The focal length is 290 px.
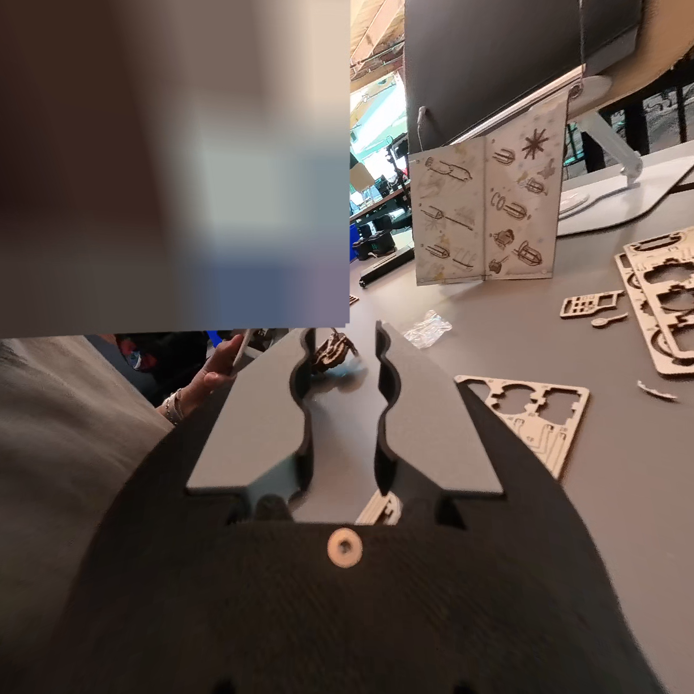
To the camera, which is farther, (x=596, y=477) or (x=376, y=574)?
(x=596, y=477)

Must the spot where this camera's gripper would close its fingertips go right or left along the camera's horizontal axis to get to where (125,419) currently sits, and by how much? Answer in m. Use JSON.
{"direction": "left", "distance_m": 0.201}

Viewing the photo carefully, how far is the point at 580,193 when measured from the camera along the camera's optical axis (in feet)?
1.349

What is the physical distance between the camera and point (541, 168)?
0.287m

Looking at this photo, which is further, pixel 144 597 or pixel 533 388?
pixel 533 388

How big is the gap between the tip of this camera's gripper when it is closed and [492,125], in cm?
34.8

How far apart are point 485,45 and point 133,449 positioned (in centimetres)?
55.8

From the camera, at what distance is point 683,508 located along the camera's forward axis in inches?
4.58

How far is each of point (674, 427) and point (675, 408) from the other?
0.013 m

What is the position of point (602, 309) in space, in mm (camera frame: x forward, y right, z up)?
(225, 198, 29)

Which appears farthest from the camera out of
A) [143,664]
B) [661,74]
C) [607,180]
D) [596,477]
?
[607,180]

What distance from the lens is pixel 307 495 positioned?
23.0cm

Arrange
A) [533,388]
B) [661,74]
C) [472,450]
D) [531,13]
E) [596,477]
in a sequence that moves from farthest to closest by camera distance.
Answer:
[531,13] > [661,74] > [533,388] > [596,477] > [472,450]

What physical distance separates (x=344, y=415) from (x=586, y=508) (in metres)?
0.194

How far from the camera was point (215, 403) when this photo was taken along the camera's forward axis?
85 millimetres

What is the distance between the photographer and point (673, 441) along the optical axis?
135 millimetres

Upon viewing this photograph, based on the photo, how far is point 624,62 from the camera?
238 mm

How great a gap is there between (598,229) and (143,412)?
20.92 inches

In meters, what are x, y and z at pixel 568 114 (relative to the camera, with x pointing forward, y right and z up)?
(0.264, 0.201, 0.211)

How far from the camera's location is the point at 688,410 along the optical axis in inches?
5.59

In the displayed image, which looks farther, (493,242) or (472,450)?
(493,242)

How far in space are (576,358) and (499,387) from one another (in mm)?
53

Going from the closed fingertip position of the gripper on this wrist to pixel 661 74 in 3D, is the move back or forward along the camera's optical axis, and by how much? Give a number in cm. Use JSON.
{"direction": "forward", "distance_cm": 7.5}

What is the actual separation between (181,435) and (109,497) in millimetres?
218

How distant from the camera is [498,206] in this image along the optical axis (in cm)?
33.6

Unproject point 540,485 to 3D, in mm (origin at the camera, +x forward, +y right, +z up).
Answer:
(64, 43, -30)

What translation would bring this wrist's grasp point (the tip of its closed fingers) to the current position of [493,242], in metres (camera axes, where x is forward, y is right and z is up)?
(0.199, 0.177, 0.112)
